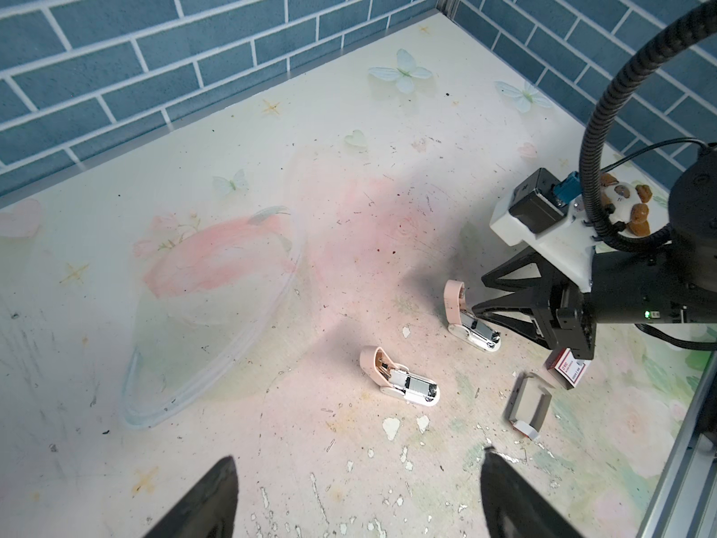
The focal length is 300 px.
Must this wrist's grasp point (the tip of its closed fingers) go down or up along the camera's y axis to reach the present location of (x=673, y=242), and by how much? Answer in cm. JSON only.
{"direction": "up", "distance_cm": 7.2}

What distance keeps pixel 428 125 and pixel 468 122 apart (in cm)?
7.7

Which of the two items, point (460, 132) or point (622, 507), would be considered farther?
point (460, 132)

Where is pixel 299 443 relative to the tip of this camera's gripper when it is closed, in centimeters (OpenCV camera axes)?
(-5.7, 10.3, 19.7)

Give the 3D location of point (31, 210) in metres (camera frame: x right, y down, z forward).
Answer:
(-0.374, -0.062, 0.351)

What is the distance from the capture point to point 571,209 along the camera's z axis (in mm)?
219

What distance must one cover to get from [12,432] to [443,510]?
0.402 meters

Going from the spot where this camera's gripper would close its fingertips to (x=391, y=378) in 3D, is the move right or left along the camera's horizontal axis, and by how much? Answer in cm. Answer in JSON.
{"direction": "right", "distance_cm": 3.7}

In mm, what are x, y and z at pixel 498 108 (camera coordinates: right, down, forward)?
(253, -268, 569)

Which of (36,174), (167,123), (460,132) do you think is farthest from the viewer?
(460,132)

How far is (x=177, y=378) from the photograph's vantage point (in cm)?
29.6

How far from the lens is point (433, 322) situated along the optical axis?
0.365m

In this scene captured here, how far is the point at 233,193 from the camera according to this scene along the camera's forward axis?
40.2 cm

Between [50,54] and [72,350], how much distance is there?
0.939 ft

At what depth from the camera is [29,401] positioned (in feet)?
0.883

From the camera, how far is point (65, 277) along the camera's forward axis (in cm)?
32.3

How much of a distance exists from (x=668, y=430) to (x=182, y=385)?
1.838 feet

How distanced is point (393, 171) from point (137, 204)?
0.339 metres

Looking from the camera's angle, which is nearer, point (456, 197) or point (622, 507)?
point (622, 507)

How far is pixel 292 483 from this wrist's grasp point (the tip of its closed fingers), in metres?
0.232

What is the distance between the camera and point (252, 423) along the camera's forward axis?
288 mm

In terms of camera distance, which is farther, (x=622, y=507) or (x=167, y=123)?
(x=167, y=123)

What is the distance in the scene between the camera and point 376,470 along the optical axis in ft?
0.939

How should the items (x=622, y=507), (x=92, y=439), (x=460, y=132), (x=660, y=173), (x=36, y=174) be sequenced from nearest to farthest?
(x=92, y=439) → (x=622, y=507) → (x=36, y=174) → (x=460, y=132) → (x=660, y=173)

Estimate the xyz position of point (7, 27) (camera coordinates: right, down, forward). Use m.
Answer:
(-0.325, -0.210, 0.298)

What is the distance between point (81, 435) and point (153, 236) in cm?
20.0

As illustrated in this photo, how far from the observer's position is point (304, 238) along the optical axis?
1.274 ft
